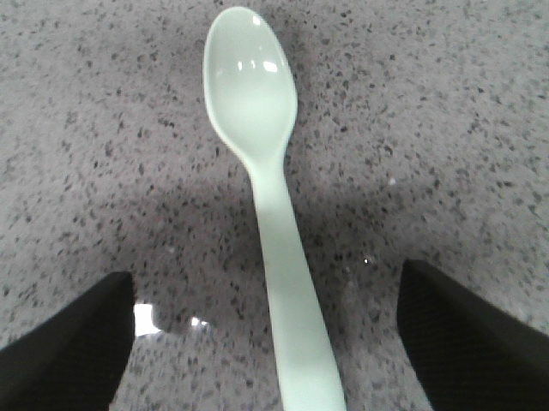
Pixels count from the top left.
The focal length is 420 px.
Q: Is the separation between the pale mint-green spoon at pixel (258, 128) and the camera under 6 centimetres? Reply YES or NO.
A: NO.
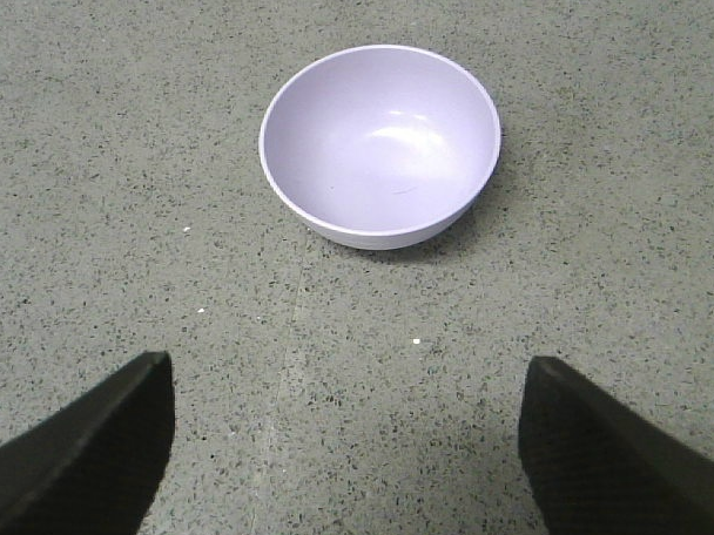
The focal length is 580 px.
Q: Is the separation between the lavender bowl at pixel (379, 144) and the camera under 50 centimetres? Reply YES or NO.
A: YES.
